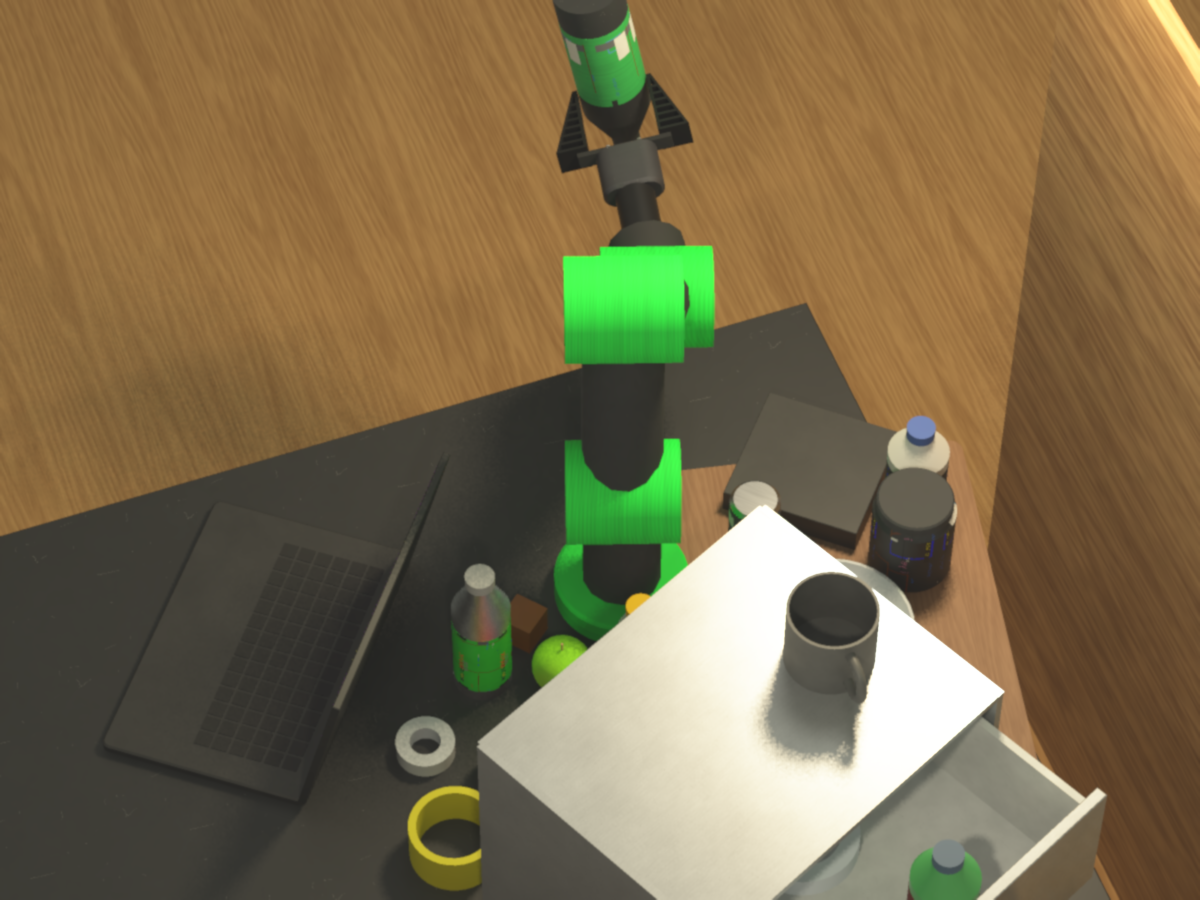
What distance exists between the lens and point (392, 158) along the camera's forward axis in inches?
230.60

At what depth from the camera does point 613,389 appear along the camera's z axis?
13.795 feet

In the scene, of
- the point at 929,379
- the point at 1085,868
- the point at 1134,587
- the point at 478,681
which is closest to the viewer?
the point at 1085,868

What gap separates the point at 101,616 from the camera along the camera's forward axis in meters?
4.463

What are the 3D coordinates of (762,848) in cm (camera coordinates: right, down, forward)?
(14.8, 36.4, 391.5)

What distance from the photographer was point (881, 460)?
14.921 ft

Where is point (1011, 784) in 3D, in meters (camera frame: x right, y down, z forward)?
(0.390, 0.317, 4.066)

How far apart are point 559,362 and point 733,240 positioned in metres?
0.313

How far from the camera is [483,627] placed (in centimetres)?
430.0

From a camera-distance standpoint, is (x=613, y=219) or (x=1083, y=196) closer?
(x=1083, y=196)

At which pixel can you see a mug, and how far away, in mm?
(832, 634), 4051 mm

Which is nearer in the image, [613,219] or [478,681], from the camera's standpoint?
[478,681]

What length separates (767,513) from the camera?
162.99 inches

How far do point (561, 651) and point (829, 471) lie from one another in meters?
0.376

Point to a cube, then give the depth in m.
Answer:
(527,623), 4.415 m

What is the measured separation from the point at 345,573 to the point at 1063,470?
908 millimetres

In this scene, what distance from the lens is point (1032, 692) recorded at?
526.1 cm

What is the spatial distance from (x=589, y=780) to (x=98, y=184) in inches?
82.51

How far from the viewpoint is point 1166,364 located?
448.1cm
